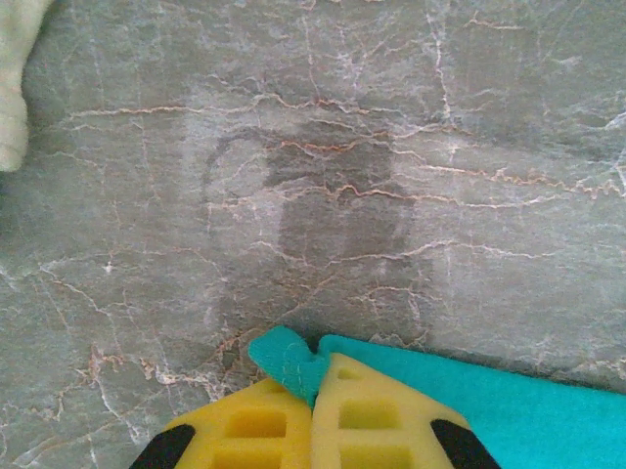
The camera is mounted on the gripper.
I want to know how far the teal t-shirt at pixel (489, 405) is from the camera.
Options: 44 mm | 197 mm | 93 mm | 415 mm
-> 93 mm
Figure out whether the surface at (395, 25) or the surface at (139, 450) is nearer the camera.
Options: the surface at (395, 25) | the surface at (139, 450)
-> the surface at (395, 25)
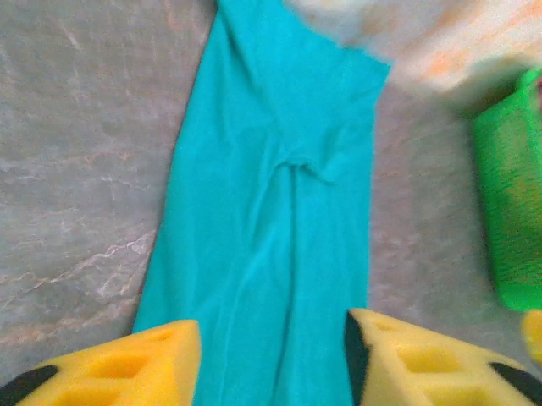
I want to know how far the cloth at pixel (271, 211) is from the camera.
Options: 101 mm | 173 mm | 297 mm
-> 297 mm
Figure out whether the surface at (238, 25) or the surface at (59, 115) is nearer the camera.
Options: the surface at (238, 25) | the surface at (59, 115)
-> the surface at (59, 115)
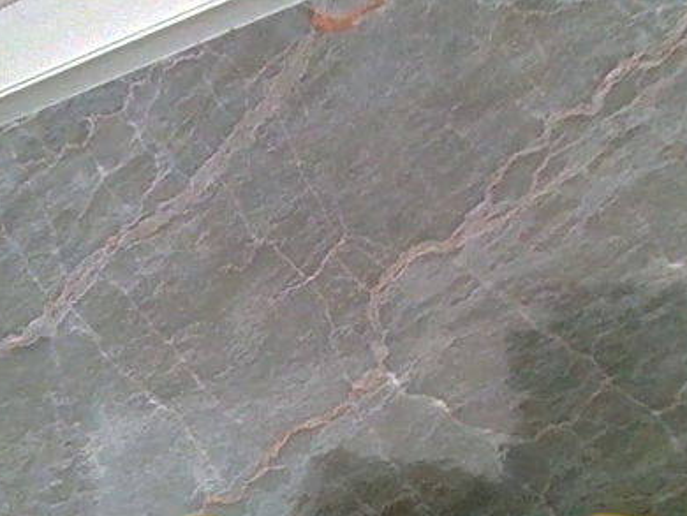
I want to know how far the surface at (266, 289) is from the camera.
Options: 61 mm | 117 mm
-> 117 mm
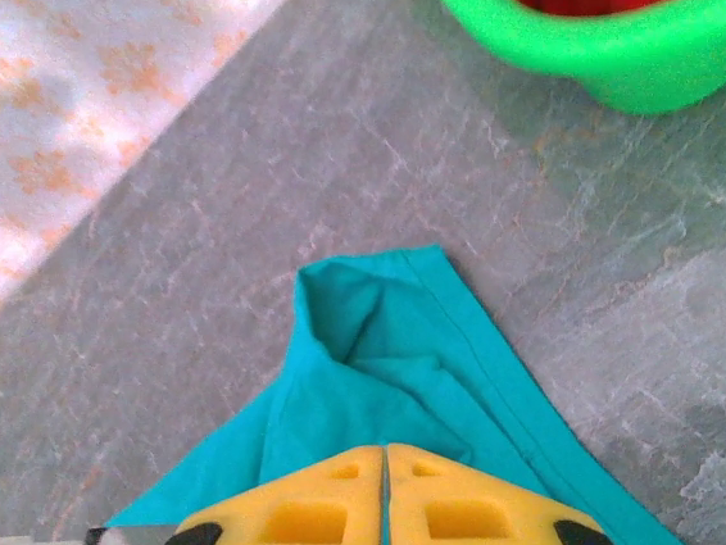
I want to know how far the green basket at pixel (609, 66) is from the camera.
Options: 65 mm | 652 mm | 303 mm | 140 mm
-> 140 mm
